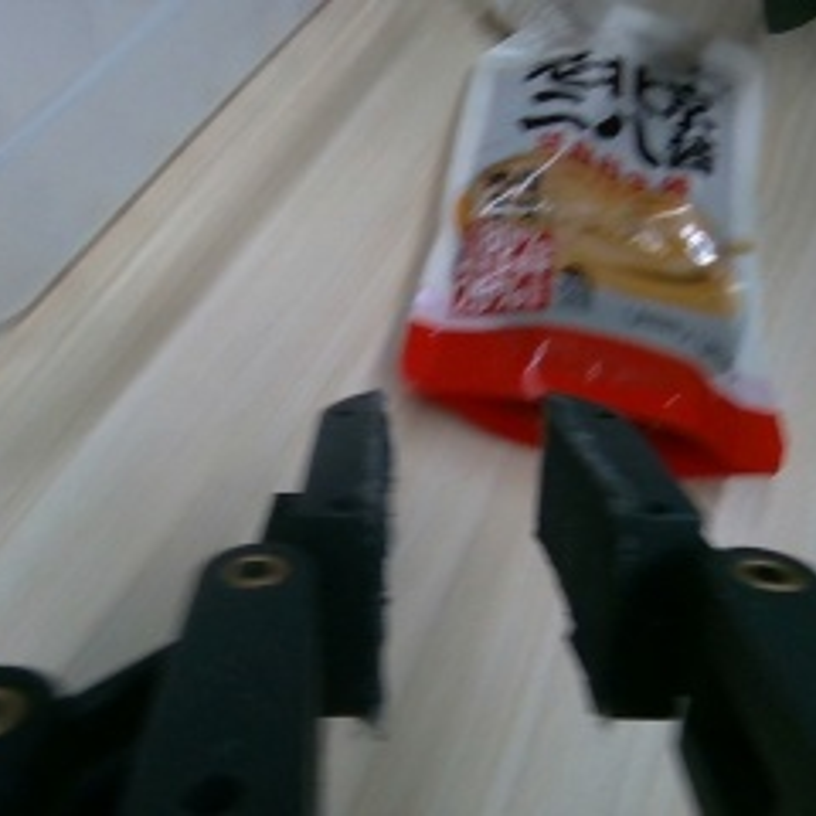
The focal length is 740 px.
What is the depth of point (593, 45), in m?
0.223
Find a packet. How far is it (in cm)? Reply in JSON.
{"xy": [583, 300], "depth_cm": 17.1}
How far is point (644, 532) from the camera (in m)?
0.075
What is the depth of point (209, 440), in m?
0.162
